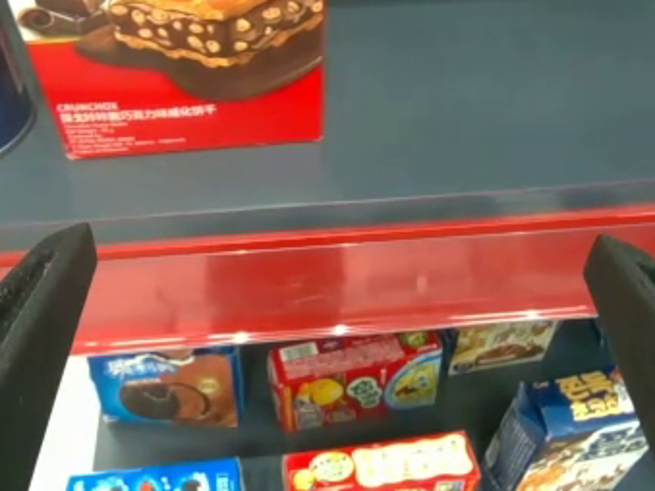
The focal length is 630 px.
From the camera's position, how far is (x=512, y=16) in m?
0.299

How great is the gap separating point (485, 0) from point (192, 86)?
0.543 feet

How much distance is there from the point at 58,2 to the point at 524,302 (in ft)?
0.586

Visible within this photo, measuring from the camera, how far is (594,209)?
22.2 centimetres

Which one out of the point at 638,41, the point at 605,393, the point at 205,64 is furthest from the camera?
the point at 605,393

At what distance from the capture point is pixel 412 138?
0.237 meters

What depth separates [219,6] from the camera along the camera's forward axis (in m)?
0.190

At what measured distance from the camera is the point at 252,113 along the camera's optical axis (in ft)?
0.721

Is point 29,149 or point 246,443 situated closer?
point 29,149

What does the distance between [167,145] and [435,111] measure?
0.102 m

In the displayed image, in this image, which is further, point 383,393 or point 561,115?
point 383,393

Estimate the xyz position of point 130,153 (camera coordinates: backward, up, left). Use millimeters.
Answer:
(-224, 33, 70)

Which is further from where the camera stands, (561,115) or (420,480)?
(420,480)

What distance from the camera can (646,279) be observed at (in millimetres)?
112

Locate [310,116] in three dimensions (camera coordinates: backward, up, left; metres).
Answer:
(-0.225, 0.045, 0.006)

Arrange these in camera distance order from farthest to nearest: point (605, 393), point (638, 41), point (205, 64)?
point (605, 393) → point (638, 41) → point (205, 64)

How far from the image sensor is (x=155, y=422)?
0.544 meters

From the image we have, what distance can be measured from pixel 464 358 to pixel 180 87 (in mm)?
430

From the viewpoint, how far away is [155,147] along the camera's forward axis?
22.4cm

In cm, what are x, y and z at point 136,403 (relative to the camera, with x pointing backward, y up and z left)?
(-52.9, -13.6, 16.5)

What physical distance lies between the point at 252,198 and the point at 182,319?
0.048 meters

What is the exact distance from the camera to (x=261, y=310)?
0.215m

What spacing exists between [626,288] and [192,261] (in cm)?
13.2
